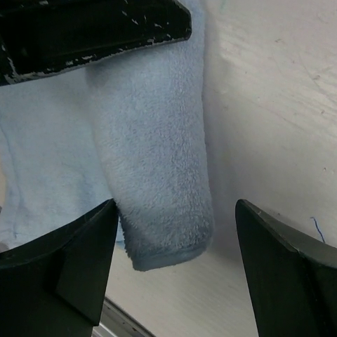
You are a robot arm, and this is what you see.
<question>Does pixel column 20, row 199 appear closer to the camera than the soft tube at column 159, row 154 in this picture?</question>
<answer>No.</answer>
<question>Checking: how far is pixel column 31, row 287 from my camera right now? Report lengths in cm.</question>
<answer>6.2 cm.</answer>
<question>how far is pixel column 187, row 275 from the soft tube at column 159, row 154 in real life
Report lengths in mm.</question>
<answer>103 mm.</answer>
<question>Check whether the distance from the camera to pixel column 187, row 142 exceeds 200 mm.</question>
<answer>No.</answer>
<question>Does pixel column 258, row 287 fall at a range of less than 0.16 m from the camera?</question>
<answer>Yes.</answer>
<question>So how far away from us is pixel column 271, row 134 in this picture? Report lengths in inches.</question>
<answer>6.3 in.</answer>
